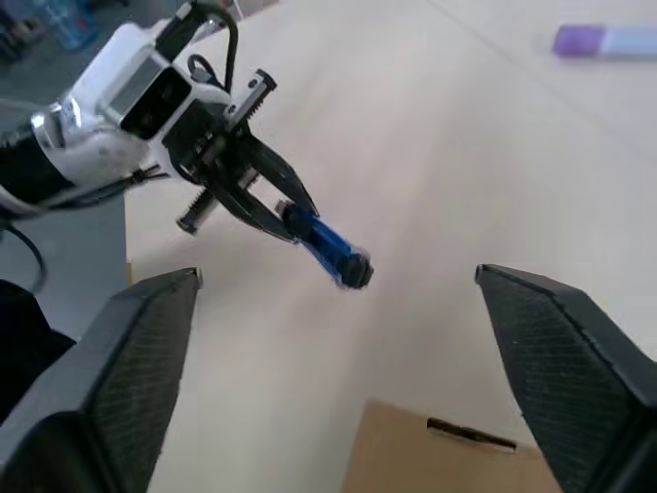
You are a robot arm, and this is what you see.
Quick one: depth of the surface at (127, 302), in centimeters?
~7.2 cm
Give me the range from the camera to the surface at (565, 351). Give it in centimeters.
~6.8 cm
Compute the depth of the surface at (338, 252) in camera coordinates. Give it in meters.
~0.193 m
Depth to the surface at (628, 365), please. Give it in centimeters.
~6.0 cm
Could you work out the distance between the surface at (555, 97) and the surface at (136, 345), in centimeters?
~35.5 cm
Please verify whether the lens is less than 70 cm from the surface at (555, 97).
Yep
